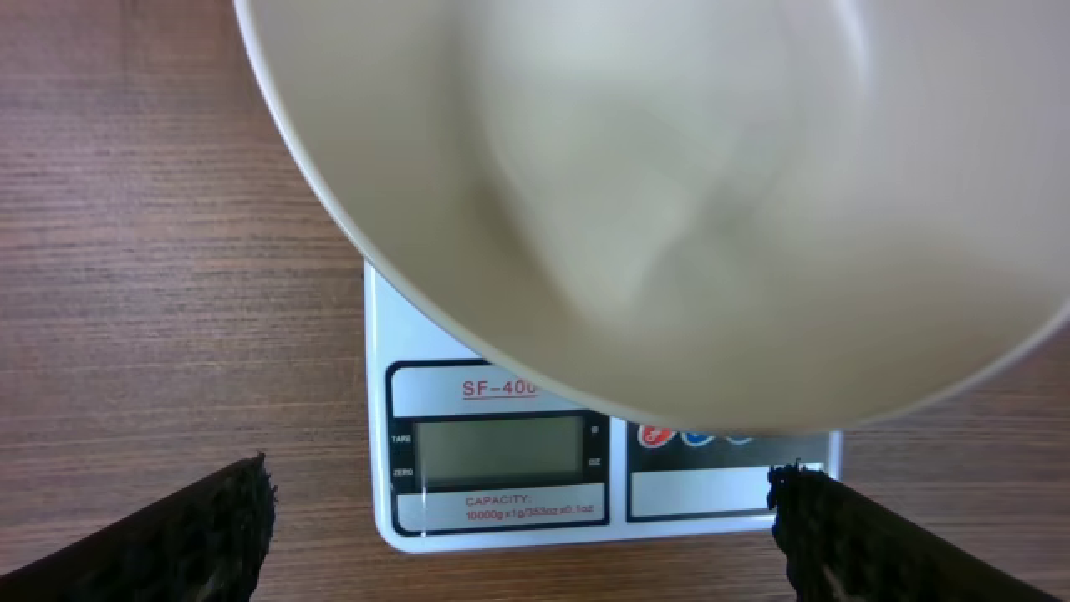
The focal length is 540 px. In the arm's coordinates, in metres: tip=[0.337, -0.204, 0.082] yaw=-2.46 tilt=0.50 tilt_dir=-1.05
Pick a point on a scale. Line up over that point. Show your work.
Scale: at (510, 470)
Spot straight below the gripper: (512, 422)
Error right in the image ≈ -0.001 m
Error up in the image ≈ -0.016 m
Image right, in the arm's axes = (cos(yaw), sin(yaw)) = (cos(-2.46), sin(-2.46)) = (-0.777, -0.630)
Image up, in the arm's axes = (-sin(yaw), cos(yaw)) = (0.630, -0.777)
Move = error right * image right + error up * image up = -0.001 * (-0.777, -0.630) + (-0.016) * (0.630, -0.777) = (-0.009, 0.013) m
Target = tip + move = (0.337, -0.204) + (-0.009, 0.013) = (0.328, -0.191) m
Length of the move = sqrt((-0.009)^2 + 0.013^2) = 0.016 m
Lined up before moving (within 0.02 m)? 0.016 < 0.02, so yes
